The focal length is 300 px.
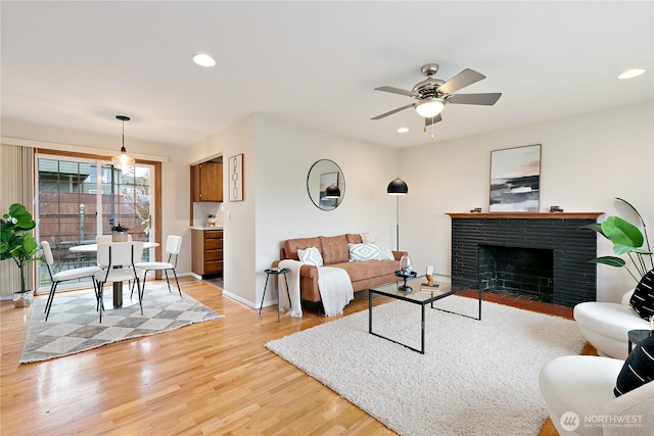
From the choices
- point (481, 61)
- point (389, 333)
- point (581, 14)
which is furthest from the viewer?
point (389, 333)

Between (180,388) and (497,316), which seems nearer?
(180,388)

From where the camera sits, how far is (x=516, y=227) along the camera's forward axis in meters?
4.46

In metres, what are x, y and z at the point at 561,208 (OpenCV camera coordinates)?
(3.26, -0.13, 4.12)

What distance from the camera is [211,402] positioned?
1.97m

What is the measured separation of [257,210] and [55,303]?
300 cm

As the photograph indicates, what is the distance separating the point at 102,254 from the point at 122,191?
7.72 feet

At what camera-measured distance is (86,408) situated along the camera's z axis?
1902mm

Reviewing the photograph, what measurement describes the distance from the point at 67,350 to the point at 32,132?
3629mm

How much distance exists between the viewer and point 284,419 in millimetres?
1809

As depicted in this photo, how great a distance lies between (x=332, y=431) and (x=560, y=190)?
14.3ft

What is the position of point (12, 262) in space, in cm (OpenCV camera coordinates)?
(-456, 65, 431)

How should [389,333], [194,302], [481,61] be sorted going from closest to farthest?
[481,61]
[389,333]
[194,302]

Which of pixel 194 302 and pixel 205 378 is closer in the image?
pixel 205 378

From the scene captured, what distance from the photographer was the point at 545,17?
6.59 feet

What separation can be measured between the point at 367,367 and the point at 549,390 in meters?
1.26

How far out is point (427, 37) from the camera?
2.22 meters

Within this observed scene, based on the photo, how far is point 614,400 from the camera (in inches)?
44.1

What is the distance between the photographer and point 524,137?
4.44 metres

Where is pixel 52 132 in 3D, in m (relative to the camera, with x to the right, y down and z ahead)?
(-4.22, -1.32, 4.56)

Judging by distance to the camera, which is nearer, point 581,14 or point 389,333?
point 581,14

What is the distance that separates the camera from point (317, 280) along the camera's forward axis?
3539mm

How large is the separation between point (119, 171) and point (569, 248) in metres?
7.21
